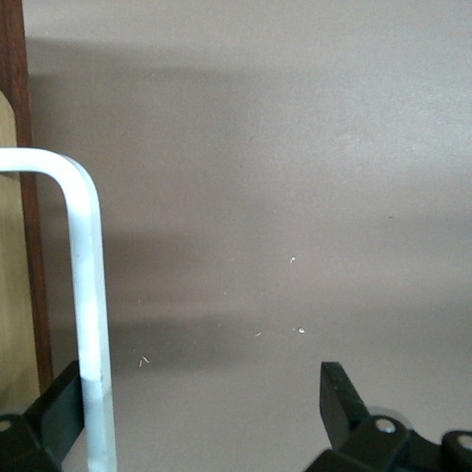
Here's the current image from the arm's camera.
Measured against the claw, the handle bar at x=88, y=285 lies left.
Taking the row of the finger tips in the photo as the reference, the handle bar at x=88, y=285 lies above it.
